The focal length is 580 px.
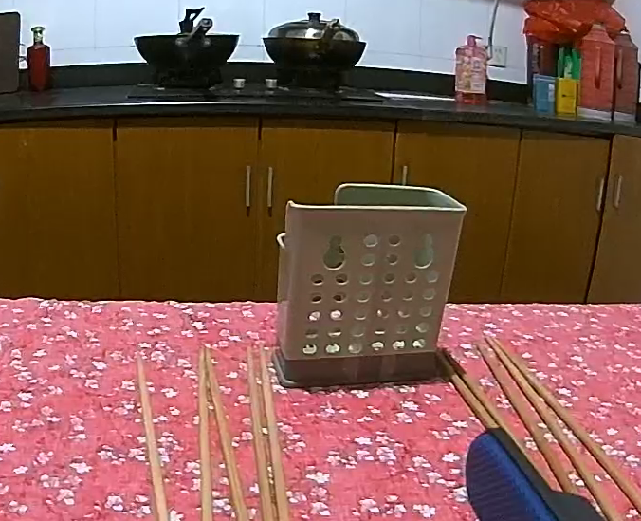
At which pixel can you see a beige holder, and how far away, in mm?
(364, 289), 430 mm

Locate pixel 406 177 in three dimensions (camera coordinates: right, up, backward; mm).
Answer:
(248, 234, -1649)

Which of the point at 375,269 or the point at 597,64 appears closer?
the point at 375,269

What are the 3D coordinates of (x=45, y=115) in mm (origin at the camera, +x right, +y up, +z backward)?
(-698, 384, -1356)

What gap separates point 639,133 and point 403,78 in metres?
0.907

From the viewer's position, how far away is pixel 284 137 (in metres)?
1.531

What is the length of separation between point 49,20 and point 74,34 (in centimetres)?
10.8

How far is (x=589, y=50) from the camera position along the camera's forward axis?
6.250ft

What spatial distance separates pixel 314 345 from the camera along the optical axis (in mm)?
441

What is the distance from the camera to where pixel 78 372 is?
1.407 ft

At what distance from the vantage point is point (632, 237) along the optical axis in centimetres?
192.6

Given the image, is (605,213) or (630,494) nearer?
(630,494)

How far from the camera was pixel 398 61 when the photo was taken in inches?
83.16

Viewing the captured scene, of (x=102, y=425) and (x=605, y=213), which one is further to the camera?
(x=605, y=213)

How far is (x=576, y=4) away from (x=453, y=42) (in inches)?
22.48

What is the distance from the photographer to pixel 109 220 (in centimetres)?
148.7

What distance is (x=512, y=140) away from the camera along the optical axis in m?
1.695

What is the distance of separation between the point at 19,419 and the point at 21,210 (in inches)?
48.66
